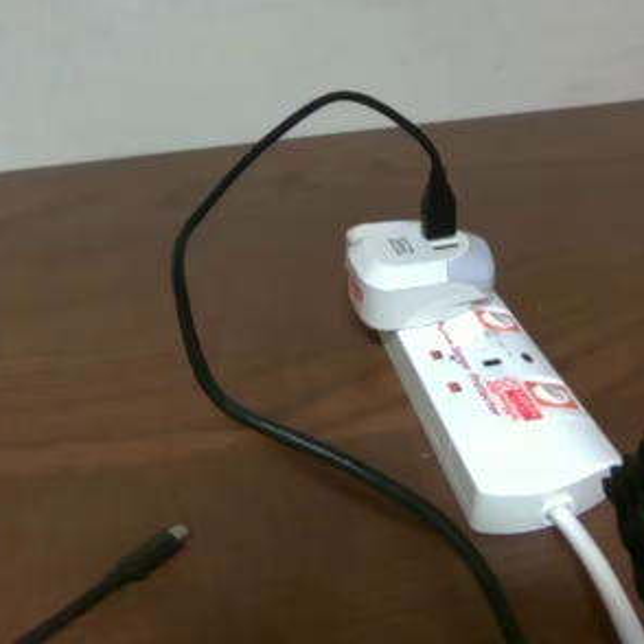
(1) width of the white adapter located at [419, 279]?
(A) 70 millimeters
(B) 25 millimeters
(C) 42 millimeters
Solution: A
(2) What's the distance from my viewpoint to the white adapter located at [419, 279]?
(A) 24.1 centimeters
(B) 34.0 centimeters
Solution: B
